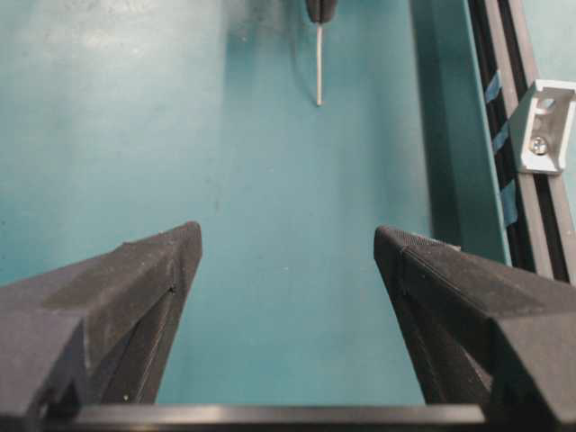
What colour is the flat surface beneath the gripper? It is a muted teal, or blue-green.
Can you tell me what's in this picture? Two dark gripper fingers reach in over a smooth, scuffed surface, with a thin rod-like object at the top and a metal bracket fixed to a striped rail on the right.
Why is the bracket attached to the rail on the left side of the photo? The bracket and rail are actually on the right side of the photo.
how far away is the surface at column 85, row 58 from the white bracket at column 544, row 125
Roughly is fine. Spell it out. Twenty-three centimetres
